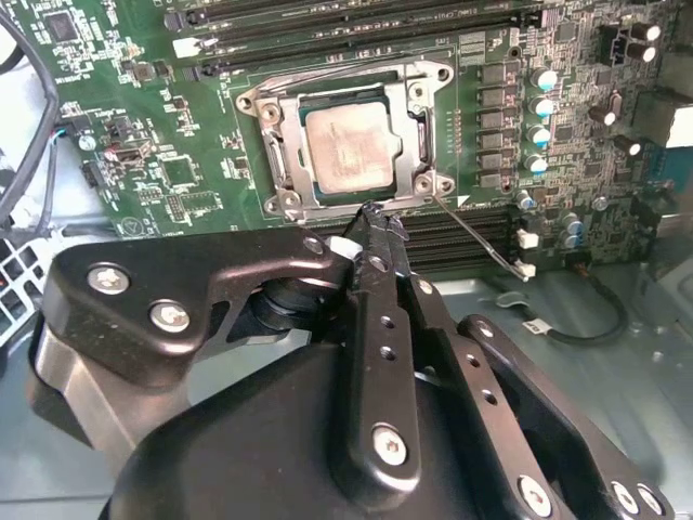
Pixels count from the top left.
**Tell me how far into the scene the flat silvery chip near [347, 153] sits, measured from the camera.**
21.0cm

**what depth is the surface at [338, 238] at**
12.8cm

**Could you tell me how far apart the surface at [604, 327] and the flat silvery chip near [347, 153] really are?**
15.5cm

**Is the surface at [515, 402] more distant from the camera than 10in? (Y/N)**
N

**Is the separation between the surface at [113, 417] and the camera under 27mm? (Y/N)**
N

